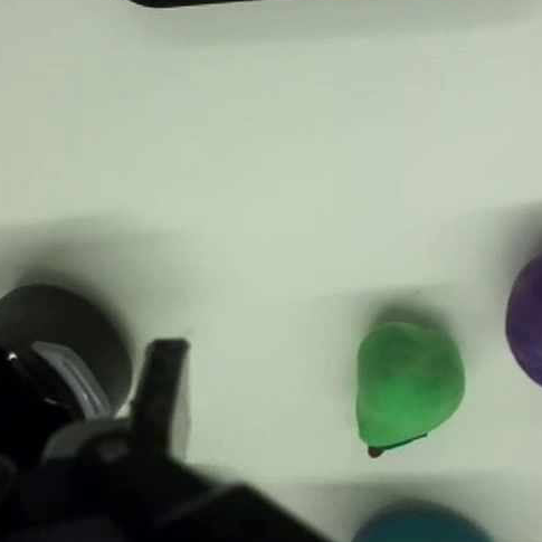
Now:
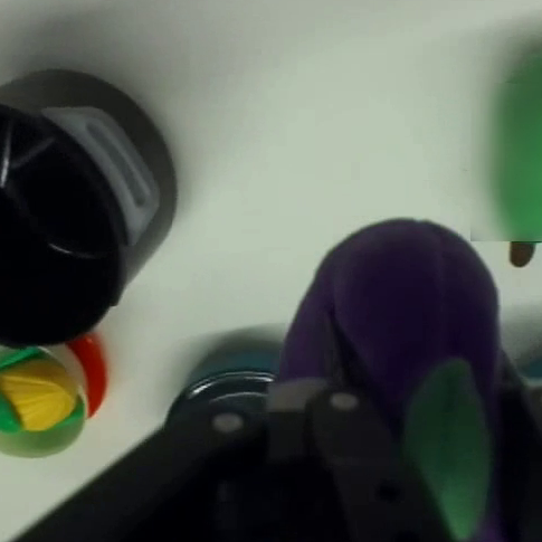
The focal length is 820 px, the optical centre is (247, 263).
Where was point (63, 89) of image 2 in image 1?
[50, 311]
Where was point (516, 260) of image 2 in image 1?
[372, 454]
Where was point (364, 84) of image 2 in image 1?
[271, 316]
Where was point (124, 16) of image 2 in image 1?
[100, 250]
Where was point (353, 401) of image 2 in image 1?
on the gripper
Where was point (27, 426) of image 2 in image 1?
hidden
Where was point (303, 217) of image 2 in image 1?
[226, 396]
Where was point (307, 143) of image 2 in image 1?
[230, 348]
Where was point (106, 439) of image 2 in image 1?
hidden
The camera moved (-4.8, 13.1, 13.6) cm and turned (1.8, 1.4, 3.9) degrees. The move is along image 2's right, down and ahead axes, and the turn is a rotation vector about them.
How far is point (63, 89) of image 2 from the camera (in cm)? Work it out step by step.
Match in image 1: (50, 311)
Lens distortion: small
Without the rotation = (50, 311) rotated by (-1.8, -1.4, -3.9) degrees = (33, 351)
Disparity in y = 351 − 89 = 262 px
Pixels from centre = 351 − 263 = 88 px
Depth = (focal length × move down − pixels from centre × move ahead) ÷ disparity = (820 × 13.1 − 88 × 13.6) ÷ 262 = (10742 − 1196.8) ÷ 262 = 9545.2 ÷ 262 = 36.4 cm
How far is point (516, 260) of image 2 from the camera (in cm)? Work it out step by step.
Match in image 1: (372, 454)
Lens distortion: small
Without the rotation = (372, 454) rotated by (-1.8, -1.4, -3.9) degrees = (366, 472)
Disparity in y = 472 − 260 = 212 px
Pixels from centre = 472 − 263 = 209 px
Depth = (focal length × move down − pixels from centre × move ahead) ÷ disparity = (820 × 13.1 − 209 × 13.6) ÷ 212 = (10742 − 2842.4) ÷ 212 = 7899.6 ÷ 212 = 37.3 cm
